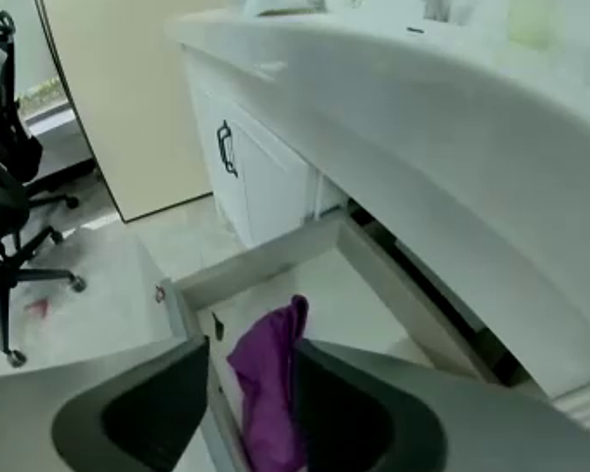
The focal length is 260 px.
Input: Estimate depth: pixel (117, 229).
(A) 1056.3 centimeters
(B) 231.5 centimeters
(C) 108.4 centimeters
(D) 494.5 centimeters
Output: C
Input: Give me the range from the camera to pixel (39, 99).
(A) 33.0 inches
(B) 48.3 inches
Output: B
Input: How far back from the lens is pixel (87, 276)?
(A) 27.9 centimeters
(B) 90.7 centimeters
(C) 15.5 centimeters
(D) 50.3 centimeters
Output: B
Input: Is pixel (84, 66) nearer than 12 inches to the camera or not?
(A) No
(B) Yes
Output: A
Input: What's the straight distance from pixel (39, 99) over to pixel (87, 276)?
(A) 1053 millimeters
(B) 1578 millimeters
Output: B
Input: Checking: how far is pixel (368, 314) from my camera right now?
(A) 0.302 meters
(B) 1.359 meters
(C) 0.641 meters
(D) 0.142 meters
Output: A
